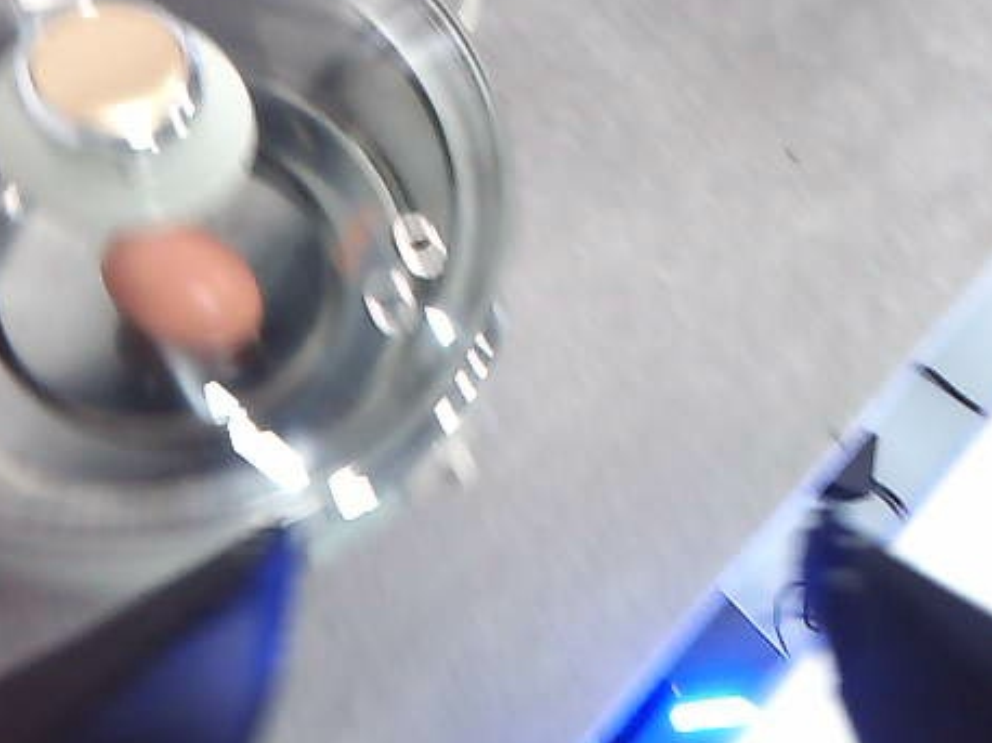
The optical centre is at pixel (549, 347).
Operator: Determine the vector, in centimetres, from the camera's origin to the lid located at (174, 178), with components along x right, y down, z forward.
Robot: -10.6, -4.8, 27.9
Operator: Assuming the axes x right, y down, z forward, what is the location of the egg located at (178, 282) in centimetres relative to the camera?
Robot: -13.5, -2.4, 36.1
